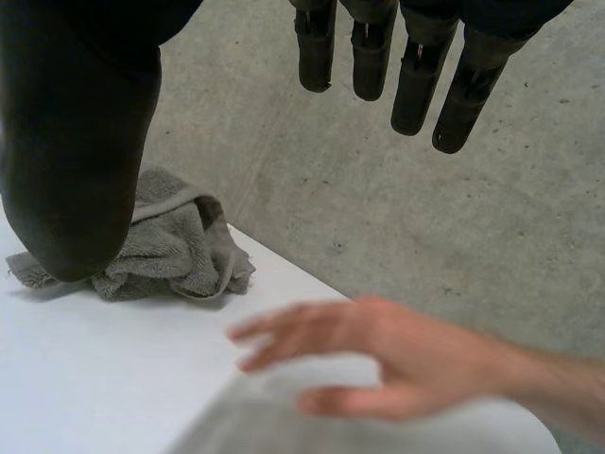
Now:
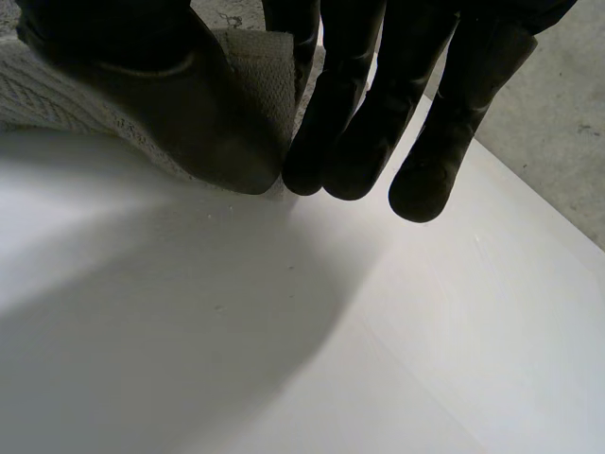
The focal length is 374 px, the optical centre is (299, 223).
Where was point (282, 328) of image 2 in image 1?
out of view
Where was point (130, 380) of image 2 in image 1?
out of view
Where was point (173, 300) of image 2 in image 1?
out of view
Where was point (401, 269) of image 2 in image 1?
out of view
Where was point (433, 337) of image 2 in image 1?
out of view
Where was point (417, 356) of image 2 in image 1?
out of view
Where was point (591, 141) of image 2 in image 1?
[456, 300]
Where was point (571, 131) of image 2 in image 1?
[439, 294]
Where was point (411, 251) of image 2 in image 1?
out of view
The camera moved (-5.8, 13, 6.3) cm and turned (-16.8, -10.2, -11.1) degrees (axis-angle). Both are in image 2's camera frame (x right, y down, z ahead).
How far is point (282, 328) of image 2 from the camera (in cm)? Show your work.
Match in image 1: out of view, so can't triangulate
Estimated depth ≈ 23.4 cm
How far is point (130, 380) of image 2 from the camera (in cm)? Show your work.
Match in image 1: out of view, so can't triangulate
Estimated depth ≈ 18.1 cm
